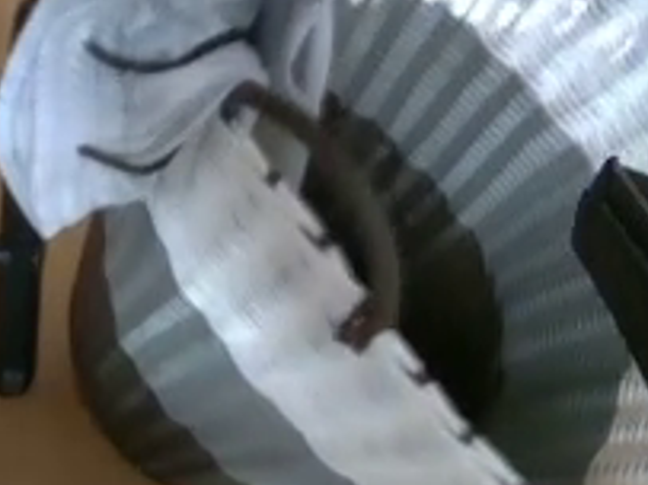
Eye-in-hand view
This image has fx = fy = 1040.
From the lens, pixel 256,87 is about 457 mm away.
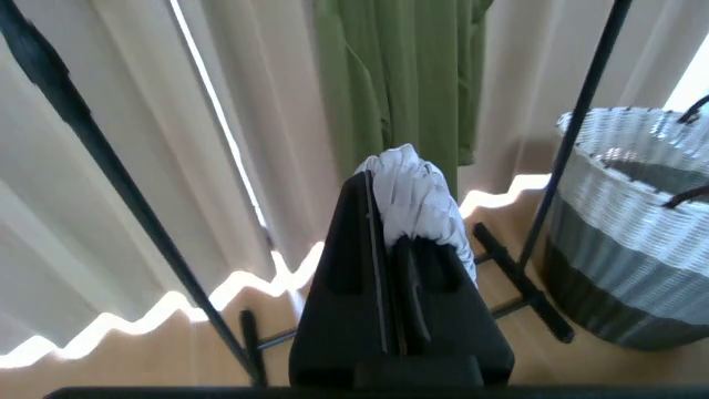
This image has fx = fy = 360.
From the lens, pixel 649,285 is about 679 mm away.
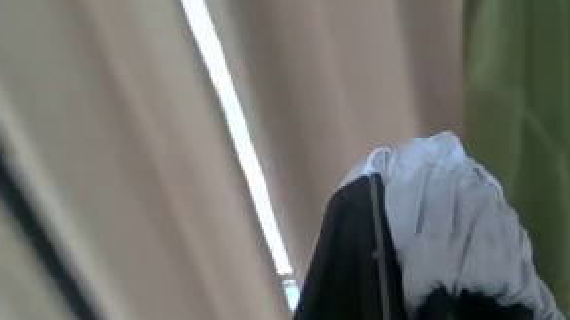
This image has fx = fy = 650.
From the lens, pixel 306,202 is about 761 mm away.
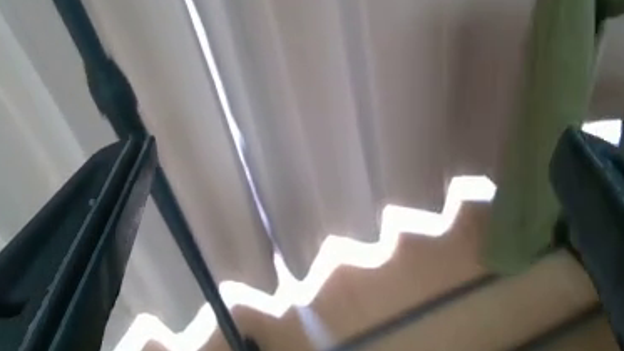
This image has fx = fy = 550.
From the lens, pixel 312,325 is about 1141 mm away.
